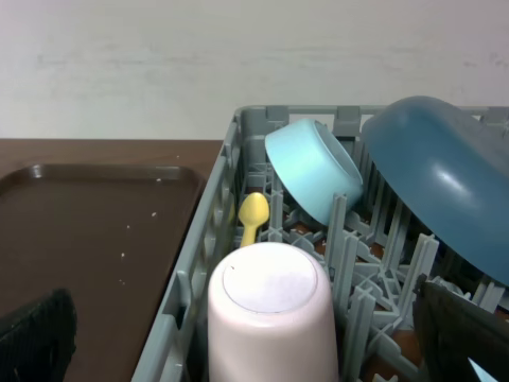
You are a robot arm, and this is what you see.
The fingertips would draw even with the smooth pale yellow plastic spoon at <253, 212> after a forward move of 25.6 cm.
To line the gripper up with the smooth pale yellow plastic spoon at <253, 212>, it needs to move 1.6 cm right.
The arm's lateral step to align the jaws with the checker-textured brown tray at <74, 227> is 19.6 cm left.
Along the gripper's pointing direction, the small light blue cup at <315, 168> lies ahead of the fingertips by 22.2 cm.
Relative to my fingers, the small light blue cup at <315, 168> is on my right.
